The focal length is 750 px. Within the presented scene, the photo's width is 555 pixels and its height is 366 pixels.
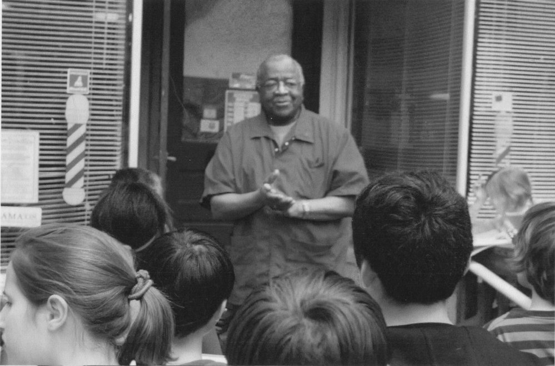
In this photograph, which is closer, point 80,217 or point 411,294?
point 411,294

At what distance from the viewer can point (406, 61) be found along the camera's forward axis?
4715mm

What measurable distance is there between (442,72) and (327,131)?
46.0 inches

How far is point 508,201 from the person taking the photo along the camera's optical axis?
395cm

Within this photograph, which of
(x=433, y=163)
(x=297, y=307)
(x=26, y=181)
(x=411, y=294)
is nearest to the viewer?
(x=297, y=307)

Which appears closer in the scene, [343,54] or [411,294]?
[411,294]

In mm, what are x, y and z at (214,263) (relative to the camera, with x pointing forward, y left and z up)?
(2182, 185, -235)

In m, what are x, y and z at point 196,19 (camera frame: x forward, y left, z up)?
(4.60, 0.50, 1.00)

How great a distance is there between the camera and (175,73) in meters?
4.74

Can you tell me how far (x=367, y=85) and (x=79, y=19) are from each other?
2.03 metres

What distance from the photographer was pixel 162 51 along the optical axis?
470 centimetres

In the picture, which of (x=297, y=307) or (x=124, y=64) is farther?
(x=124, y=64)

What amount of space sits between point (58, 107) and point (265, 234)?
1.21 metres

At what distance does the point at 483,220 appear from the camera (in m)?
4.06

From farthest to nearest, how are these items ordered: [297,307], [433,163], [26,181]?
[433,163], [26,181], [297,307]

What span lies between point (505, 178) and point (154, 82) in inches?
86.8

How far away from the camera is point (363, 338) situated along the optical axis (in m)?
1.38

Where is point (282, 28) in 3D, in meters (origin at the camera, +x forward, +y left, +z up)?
(4.78, -0.03, 0.99)

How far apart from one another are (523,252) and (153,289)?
1.14 metres

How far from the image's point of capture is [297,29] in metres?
4.87

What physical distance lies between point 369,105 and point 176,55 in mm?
1303

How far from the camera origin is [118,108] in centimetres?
379

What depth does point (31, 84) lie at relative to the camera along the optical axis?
11.8ft
